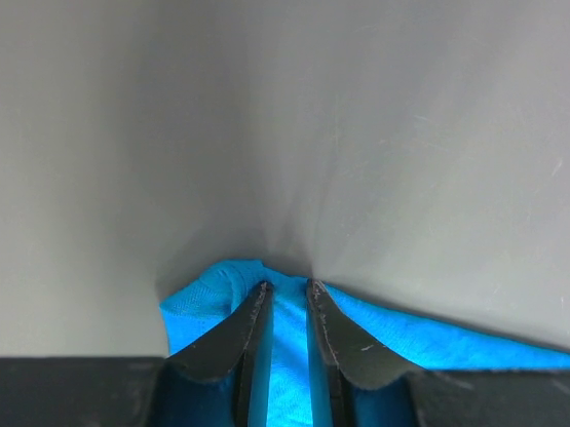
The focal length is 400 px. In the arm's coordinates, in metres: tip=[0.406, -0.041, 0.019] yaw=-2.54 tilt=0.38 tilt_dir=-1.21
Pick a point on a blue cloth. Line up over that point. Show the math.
Blue cloth: at (434, 345)
Where the gripper would land: (288, 289)
Offset right in the image ≈ 0.063 m
Offset up in the image ≈ -0.036 m
Image right, in the arm's axes = (cos(yaw), sin(yaw)) = (cos(-2.54), sin(-2.54)) = (-0.824, -0.566)
Image up, in the arm's axes = (-sin(yaw), cos(yaw)) = (0.566, -0.824)
Move = offset right · image right + offset up · image up = 0.063 · (-0.824, -0.566) + (-0.036) · (0.566, -0.824) = (-0.072, -0.006) m
Target = tip + move = (0.406, -0.041) + (-0.072, -0.006) = (0.334, -0.047) m
Length of the move = √((-0.072)² + (-0.006)²) = 0.072 m
Lined up already (within 0.02 m)? 0.072 ≥ 0.02, so no
